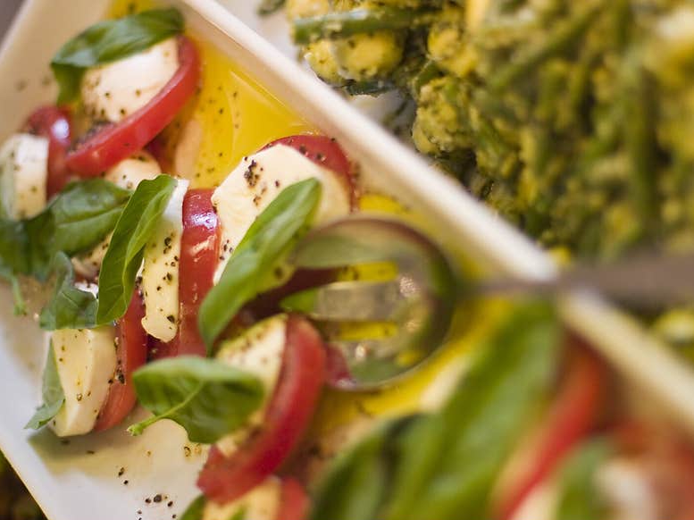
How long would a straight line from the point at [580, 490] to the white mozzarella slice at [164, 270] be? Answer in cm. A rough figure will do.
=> The actual distance between the point at [580, 490] and the white mozzarella slice at [164, 270] is close to 17 centimeters.
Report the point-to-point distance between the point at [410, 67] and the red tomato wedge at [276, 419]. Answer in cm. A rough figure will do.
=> The real-world distance between the point at [410, 67] and the red tomato wedge at [276, 419] is approximately 13 centimeters.
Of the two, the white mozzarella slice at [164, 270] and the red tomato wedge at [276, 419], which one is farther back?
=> Between the white mozzarella slice at [164, 270] and the red tomato wedge at [276, 419], the greater distance from the camera belongs to the white mozzarella slice.
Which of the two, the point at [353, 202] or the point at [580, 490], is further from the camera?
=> As for the point at [353, 202] and the point at [580, 490], the farther away is the point at [353, 202].
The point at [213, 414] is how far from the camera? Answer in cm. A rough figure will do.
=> From the viewpoint of this photo, the point at [213, 414] is 35 centimeters away.
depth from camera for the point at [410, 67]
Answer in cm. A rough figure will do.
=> The depth of the point at [410, 67] is 40 centimeters.
